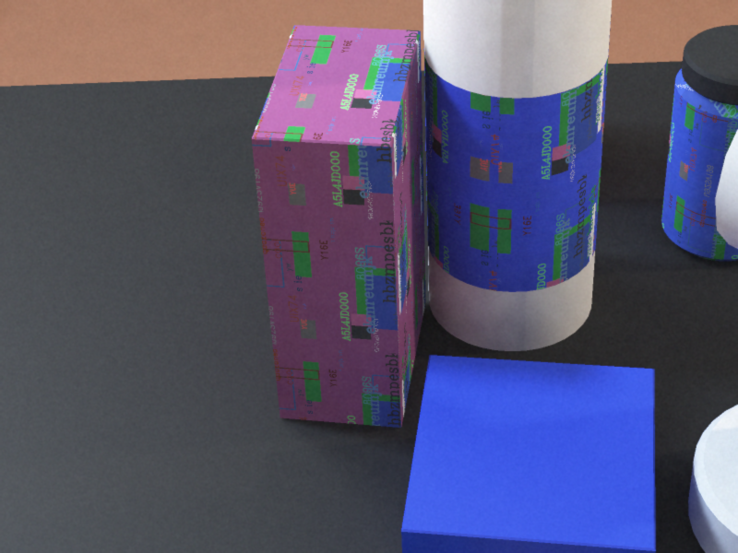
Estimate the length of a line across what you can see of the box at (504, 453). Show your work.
Physical size ≈ 10.4 cm
Edge pixels: (414, 453), (654, 453)
Size in pixels = 654 - 414 = 240 px
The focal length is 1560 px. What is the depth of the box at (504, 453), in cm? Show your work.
Depth = focal length * physical size / size in pixels = 1560 * 10.4 / 240 = 67.6 cm
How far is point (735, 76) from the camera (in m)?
0.79
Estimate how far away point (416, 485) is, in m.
0.67
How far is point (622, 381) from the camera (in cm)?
71.2
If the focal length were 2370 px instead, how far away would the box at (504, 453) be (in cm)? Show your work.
Depth = focal length * physical size / size in pixels = 2370 * 10.4 / 240 = 102.7 cm
